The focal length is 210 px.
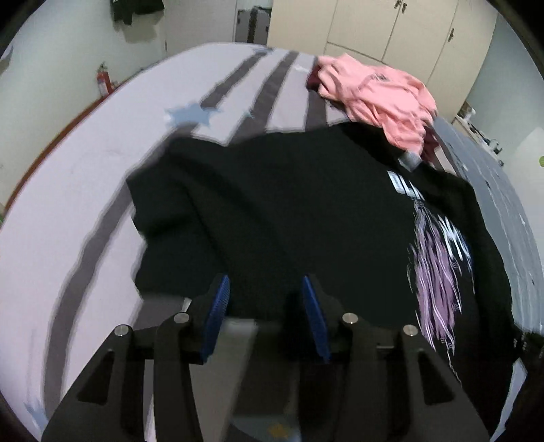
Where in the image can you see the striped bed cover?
(85,176)

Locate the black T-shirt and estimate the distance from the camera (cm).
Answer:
[306,210], 20.7 cm

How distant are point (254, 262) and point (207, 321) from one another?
100 millimetres

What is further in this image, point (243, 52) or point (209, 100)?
point (243, 52)

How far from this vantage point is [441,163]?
0.348 m

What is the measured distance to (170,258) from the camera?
0.551ft

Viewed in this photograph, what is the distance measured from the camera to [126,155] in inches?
9.28

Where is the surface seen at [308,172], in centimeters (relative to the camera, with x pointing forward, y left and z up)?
(23.2, -4.9, 5.9)

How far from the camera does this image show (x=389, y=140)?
30.2cm

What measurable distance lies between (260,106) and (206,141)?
6.17 inches

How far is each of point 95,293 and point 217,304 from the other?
14.7cm

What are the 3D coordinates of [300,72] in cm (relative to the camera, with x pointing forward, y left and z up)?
(46.2, -9.7, 41.3)

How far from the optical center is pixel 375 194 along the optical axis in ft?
0.772

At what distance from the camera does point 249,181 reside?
8.22 inches

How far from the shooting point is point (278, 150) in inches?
9.56

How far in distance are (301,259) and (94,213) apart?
0.232 m

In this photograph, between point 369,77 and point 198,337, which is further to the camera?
point 369,77

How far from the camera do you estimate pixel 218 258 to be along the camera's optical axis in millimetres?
173
